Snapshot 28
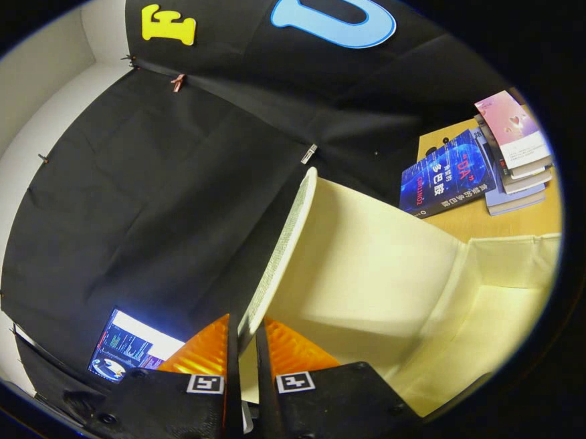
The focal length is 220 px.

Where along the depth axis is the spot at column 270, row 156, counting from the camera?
About 847 millimetres.
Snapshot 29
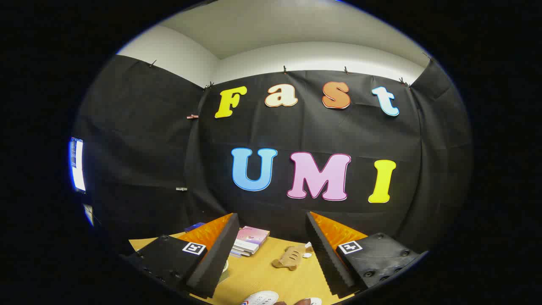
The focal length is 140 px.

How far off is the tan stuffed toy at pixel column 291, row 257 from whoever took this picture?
About 449 millimetres.
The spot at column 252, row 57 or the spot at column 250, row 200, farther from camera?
The spot at column 252, row 57.
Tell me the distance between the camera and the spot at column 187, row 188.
About 1030 millimetres.
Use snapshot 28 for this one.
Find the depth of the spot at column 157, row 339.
About 513 millimetres.
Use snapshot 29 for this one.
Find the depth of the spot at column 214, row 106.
About 1113 millimetres.
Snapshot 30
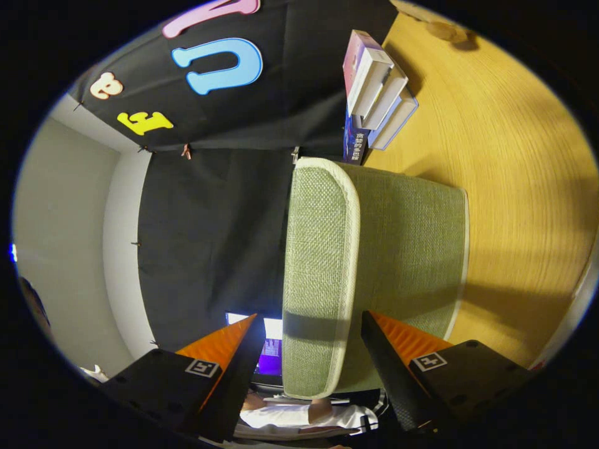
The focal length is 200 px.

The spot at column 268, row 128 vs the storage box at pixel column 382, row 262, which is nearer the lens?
The storage box at pixel column 382, row 262.
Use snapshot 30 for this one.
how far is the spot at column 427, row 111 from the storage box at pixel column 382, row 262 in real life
About 260 millimetres.
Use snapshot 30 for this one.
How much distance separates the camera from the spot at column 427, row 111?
About 209 millimetres.
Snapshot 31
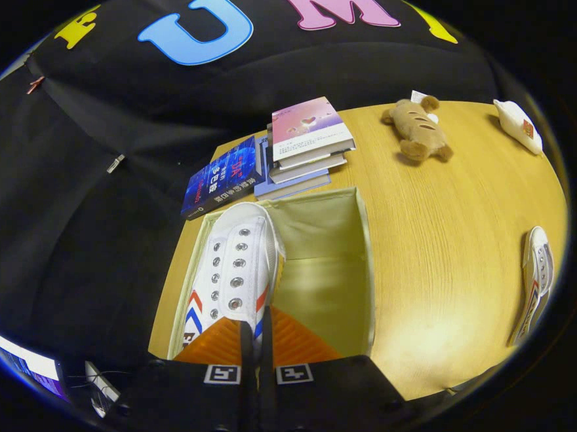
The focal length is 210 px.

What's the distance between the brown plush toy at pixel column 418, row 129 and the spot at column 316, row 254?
About 348 millimetres.
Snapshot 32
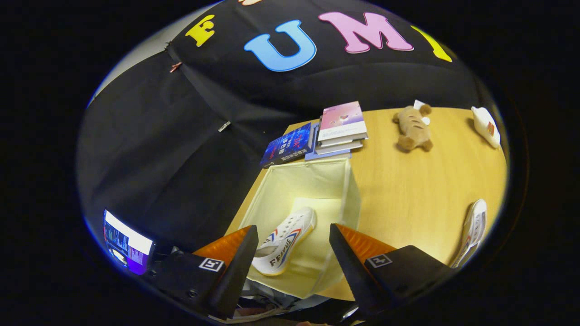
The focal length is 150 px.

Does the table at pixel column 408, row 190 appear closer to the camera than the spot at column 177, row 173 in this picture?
Yep.
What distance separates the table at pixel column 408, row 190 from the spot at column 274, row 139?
About 925 millimetres.
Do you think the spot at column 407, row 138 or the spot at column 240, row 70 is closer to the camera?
The spot at column 407, row 138.
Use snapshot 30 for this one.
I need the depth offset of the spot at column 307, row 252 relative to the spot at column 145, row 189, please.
About -1052 millimetres.
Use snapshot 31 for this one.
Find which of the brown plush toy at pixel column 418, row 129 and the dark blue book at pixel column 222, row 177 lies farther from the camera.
The dark blue book.
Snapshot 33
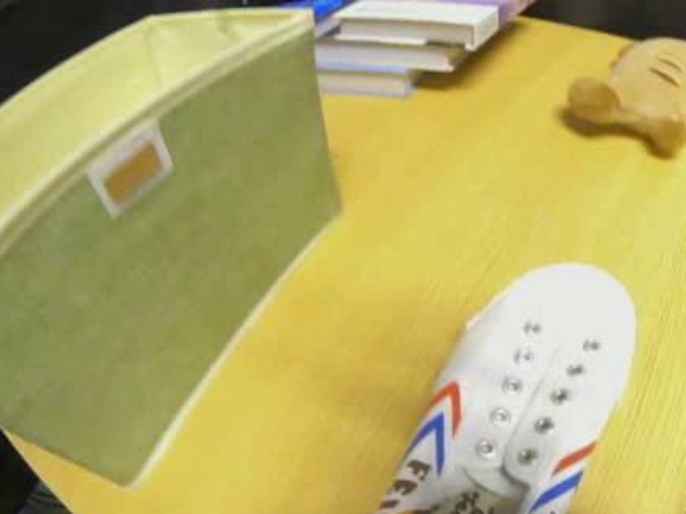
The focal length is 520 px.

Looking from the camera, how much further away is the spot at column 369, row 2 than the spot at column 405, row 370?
About 212 millimetres.
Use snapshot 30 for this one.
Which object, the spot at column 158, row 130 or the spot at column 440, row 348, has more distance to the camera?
The spot at column 158, row 130.
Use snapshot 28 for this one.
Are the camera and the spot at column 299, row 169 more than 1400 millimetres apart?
Nope.
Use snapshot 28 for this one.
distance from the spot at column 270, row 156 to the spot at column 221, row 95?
About 416 millimetres.
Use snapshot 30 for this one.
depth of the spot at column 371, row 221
About 153 millimetres.
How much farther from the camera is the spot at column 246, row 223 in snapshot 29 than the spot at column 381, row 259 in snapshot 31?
562 millimetres.
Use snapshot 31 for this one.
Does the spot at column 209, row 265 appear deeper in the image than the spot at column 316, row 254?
Nope.
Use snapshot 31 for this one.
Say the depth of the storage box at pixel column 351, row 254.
About 319 millimetres.
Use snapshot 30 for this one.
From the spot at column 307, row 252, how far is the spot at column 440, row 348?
About 109 millimetres.
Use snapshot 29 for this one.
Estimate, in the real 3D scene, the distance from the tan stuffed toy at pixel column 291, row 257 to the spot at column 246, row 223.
About 507 millimetres.
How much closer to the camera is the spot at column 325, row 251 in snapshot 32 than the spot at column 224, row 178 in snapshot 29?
668 millimetres.
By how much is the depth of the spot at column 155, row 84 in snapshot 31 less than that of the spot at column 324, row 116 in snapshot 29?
296 millimetres.
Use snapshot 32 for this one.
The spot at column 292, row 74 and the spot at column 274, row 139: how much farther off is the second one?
About 467 millimetres.
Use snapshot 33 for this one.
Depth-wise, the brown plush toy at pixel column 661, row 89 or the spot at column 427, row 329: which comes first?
The spot at column 427, row 329.
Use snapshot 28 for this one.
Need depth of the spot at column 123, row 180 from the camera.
About 661 millimetres.
